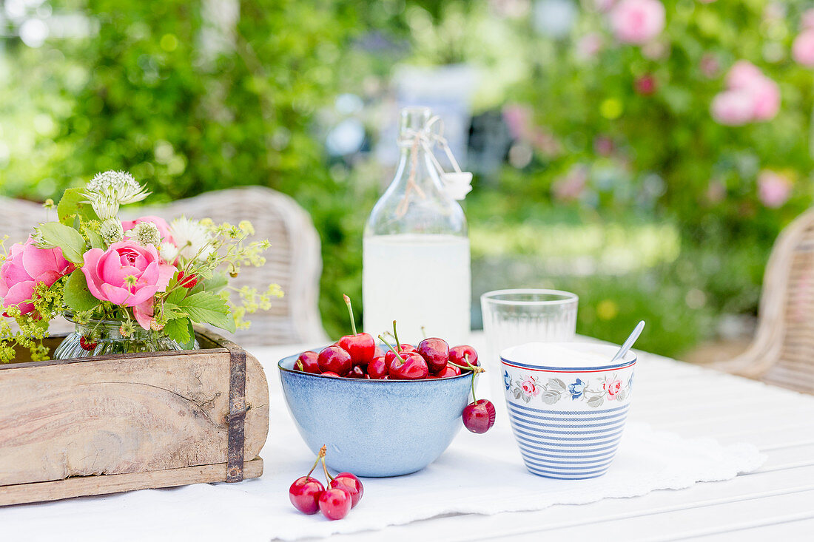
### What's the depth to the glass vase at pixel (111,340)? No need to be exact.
around 84 centimeters

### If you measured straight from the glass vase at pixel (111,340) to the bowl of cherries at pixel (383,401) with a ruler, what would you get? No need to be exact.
around 20 centimeters

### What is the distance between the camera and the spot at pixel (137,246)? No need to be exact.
around 79 centimeters

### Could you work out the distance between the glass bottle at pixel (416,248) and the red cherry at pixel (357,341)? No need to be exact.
around 19 centimeters

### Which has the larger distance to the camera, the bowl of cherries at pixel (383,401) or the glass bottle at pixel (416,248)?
the glass bottle

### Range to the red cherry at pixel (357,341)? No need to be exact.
around 84 centimeters

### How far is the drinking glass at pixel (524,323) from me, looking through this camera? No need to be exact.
around 96 centimeters

